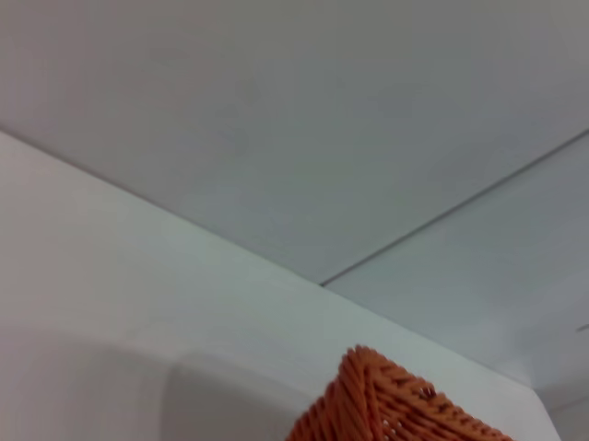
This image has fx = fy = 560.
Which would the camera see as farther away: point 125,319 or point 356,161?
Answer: Point 356,161
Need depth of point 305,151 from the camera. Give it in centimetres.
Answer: Approx. 32.6 centimetres
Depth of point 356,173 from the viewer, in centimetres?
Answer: Approx. 35.1 centimetres
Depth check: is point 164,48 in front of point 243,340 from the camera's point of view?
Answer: Yes
